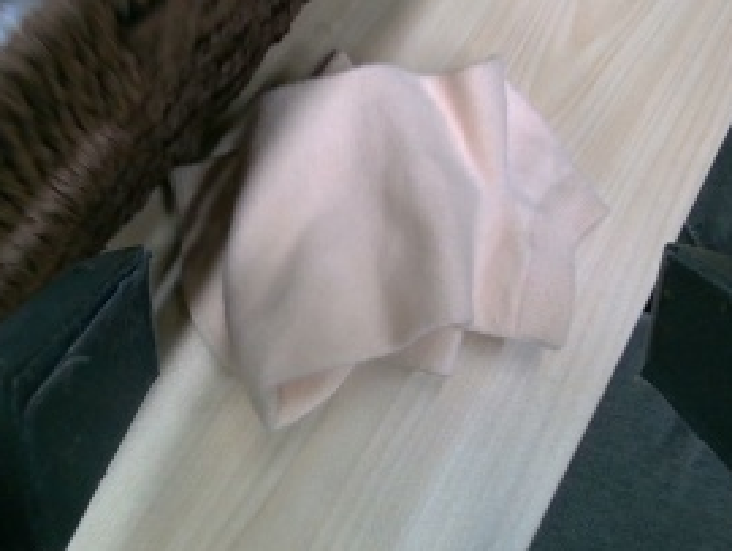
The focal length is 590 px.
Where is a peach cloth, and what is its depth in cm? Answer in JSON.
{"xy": [389, 223], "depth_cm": 16.5}
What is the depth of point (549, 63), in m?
0.221
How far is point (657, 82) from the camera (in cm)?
23.1
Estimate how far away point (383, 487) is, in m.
0.181
